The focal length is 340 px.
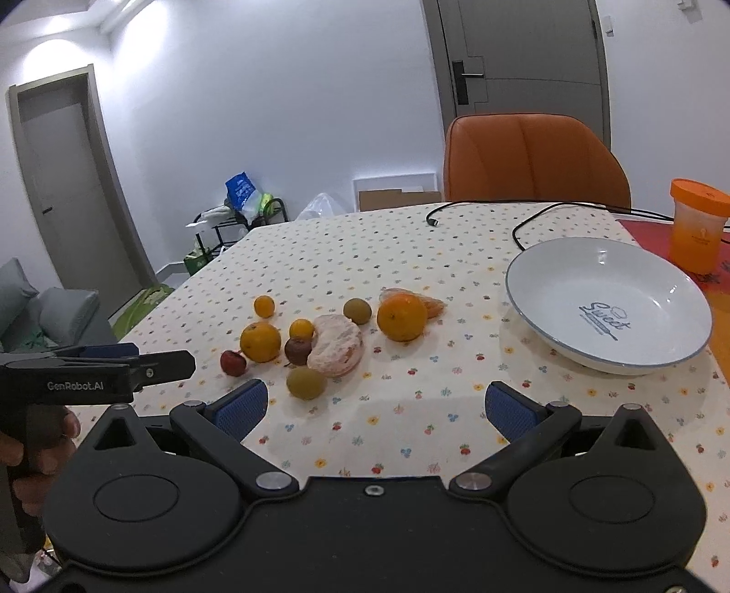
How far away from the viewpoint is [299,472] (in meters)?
0.198

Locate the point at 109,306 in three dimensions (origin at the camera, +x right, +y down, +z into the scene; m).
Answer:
(-2.130, 0.043, 2.121)

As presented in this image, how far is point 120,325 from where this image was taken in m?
2.009

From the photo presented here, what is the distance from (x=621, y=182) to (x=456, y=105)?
111.0cm

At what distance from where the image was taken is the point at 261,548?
39mm

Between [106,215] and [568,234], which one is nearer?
[568,234]

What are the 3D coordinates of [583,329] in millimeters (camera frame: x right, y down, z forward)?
(183, 25, 259)

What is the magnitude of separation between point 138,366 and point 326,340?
161 millimetres

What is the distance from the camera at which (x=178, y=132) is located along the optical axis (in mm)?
1862

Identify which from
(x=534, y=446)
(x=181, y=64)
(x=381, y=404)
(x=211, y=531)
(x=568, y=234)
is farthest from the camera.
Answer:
(x=181, y=64)

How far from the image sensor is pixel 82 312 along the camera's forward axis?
108.2 centimetres

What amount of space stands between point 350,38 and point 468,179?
1370mm

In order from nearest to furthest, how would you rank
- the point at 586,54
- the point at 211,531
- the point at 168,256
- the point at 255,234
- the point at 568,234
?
1. the point at 211,531
2. the point at 568,234
3. the point at 255,234
4. the point at 586,54
5. the point at 168,256

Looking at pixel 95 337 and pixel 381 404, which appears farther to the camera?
pixel 95 337

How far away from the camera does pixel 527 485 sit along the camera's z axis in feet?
0.170

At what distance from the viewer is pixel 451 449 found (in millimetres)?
200

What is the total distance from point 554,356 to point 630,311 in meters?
0.107

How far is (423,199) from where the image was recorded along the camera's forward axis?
170.8 cm

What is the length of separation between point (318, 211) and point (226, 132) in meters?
0.864

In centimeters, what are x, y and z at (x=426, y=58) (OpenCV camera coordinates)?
(25.0, -119.4, 135.1)

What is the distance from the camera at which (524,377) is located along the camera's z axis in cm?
23.7

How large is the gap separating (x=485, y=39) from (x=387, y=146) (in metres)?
0.783

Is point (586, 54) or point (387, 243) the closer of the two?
point (387, 243)
